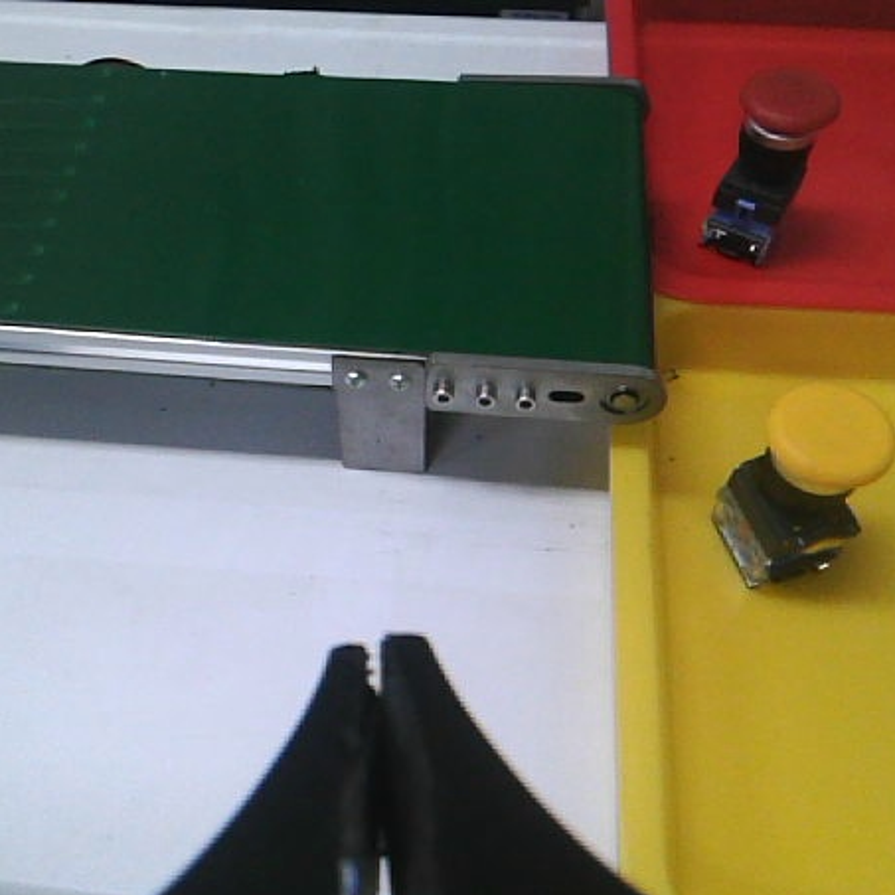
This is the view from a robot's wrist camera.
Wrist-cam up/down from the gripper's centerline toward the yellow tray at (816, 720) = down
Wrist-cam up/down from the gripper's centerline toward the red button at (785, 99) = up
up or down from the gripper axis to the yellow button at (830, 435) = down
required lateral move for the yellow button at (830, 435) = right
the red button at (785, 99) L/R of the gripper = right
